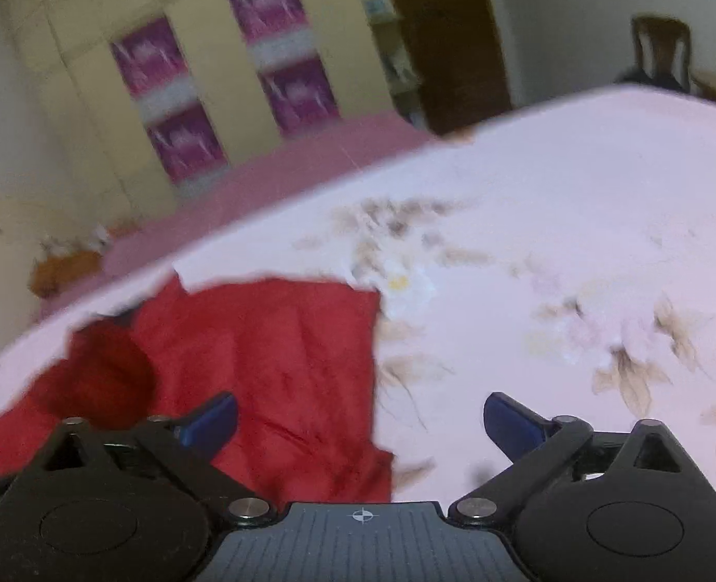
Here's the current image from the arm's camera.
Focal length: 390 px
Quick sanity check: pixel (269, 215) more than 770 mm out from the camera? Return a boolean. false
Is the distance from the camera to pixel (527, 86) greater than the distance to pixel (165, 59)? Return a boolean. true
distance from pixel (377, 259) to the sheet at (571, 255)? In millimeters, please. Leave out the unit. 183
